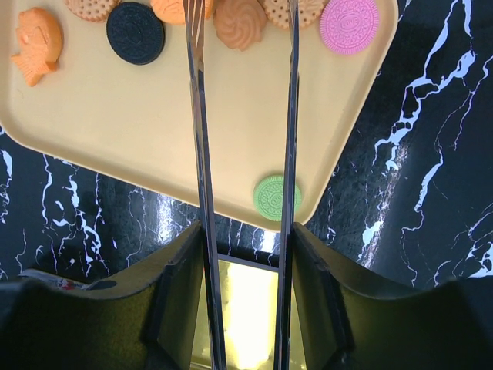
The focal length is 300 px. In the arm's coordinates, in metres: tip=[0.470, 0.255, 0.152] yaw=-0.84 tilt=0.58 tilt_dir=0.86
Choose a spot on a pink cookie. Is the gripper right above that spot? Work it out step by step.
Pink cookie: pixel (348, 21)
Where the gripper would land: (260, 167)
Offset right in the image ≈ 0.068 m
Offset up in the image ≈ 0.118 m
Image right, in the arm's axes = (cos(yaw), sin(yaw)) = (cos(-0.84), sin(-0.84)) = (0.667, -0.745)
Image up, in the arm's axes = (-sin(yaw), cos(yaw)) = (0.745, 0.667)
Move = offset right × image right + offset up × image up = 0.068 × (0.667, -0.745) + 0.118 × (0.745, 0.667) = (0.133, 0.028) m
New position = tip + move = (0.470, 0.255) + (0.133, 0.028) = (0.603, 0.283) m
Distance to move = √(0.133² + 0.028²) = 0.136 m
Lined up (within 0.02 m)? 0.136 ≥ 0.02, so no
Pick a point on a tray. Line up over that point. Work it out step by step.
Tray: pixel (106, 115)
Where the gripper would land: (260, 167)
Offset right in the image ≈ -0.140 m
Offset up in the image ≈ 0.049 m
Image right, in the arm's axes = (cos(yaw), sin(yaw)) = (cos(-0.84), sin(-0.84)) = (0.667, -0.745)
Image up, in the arm's axes = (-sin(yaw), cos(yaw)) = (0.745, 0.667)
Move = offset right × image right + offset up × image up = -0.140 × (0.667, -0.745) + 0.049 × (0.745, 0.667) = (-0.057, 0.137) m
New position = tip + move = (0.470, 0.255) + (-0.057, 0.137) = (0.413, 0.392) m
Distance to move = √((-0.057)² + 0.137²) = 0.148 m
Lined up to begin with (within 0.02 m)? 0.148 ≥ 0.02, so no
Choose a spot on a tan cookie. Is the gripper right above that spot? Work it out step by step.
Tan cookie: pixel (93, 11)
Where the gripper would land: (260, 167)
Offset right in the image ≈ -0.131 m
Offset up in the image ≈ 0.130 m
Image right, in the arm's axes = (cos(yaw), sin(yaw)) = (cos(-0.84), sin(-0.84)) = (0.667, -0.745)
Image up, in the arm's axes = (-sin(yaw), cos(yaw)) = (0.745, 0.667)
Move = offset right × image right + offset up × image up = -0.131 × (0.667, -0.745) + 0.130 × (0.745, 0.667) = (0.009, 0.184) m
New position = tip + move = (0.470, 0.255) + (0.009, 0.184) = (0.479, 0.439) m
Distance to move = √(0.009² + 0.184²) = 0.184 m
Lined up (within 0.02 m)? 0.184 ≥ 0.02, so no
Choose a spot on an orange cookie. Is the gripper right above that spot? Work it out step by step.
Orange cookie: pixel (38, 32)
Where the gripper would land: (260, 167)
Offset right in the image ≈ -0.176 m
Offset up in the image ≈ 0.115 m
Image right, in the arm's axes = (cos(yaw), sin(yaw)) = (cos(-0.84), sin(-0.84)) = (0.667, -0.745)
Image up, in the arm's axes = (-sin(yaw), cos(yaw)) = (0.745, 0.667)
Move = offset right × image right + offset up × image up = -0.176 × (0.667, -0.745) + 0.115 × (0.745, 0.667) = (-0.032, 0.208) m
New position = tip + move = (0.470, 0.255) + (-0.032, 0.208) = (0.438, 0.463) m
Distance to move = √((-0.032)² + 0.208²) = 0.210 m
Lined up (within 0.02 m)? 0.210 ≥ 0.02, so no
